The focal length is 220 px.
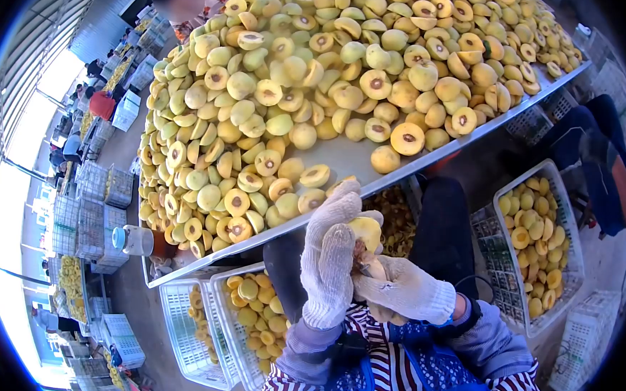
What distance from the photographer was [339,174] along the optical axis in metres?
0.531

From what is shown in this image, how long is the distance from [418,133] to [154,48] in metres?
4.866

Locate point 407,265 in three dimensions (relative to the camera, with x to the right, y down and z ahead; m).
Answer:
(0.105, 0.078, 0.220)

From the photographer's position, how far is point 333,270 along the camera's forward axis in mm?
198

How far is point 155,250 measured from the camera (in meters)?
0.651

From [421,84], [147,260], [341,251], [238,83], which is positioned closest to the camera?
[341,251]

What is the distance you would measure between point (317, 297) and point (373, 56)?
1.527 feet

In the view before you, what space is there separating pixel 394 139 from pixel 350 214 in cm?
33.0

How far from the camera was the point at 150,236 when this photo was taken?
567mm

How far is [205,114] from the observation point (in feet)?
1.664

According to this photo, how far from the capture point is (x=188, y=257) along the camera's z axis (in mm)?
644

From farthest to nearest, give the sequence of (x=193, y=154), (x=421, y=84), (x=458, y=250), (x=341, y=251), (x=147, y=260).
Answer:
(x=147, y=260)
(x=193, y=154)
(x=421, y=84)
(x=458, y=250)
(x=341, y=251)

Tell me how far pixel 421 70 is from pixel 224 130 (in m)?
0.504

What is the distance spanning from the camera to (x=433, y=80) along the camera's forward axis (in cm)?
38.8

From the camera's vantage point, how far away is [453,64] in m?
0.369

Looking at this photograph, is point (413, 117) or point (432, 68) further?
point (413, 117)

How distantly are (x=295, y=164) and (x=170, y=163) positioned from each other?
36.1 cm

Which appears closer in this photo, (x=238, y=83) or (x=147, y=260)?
(x=238, y=83)

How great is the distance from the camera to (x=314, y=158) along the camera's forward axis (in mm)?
569

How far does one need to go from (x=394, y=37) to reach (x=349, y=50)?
0.407ft

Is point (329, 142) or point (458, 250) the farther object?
point (329, 142)

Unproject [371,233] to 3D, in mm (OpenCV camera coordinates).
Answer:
(64, 42, 234)

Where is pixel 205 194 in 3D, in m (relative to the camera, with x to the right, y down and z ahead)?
(-0.274, -0.001, 0.518)
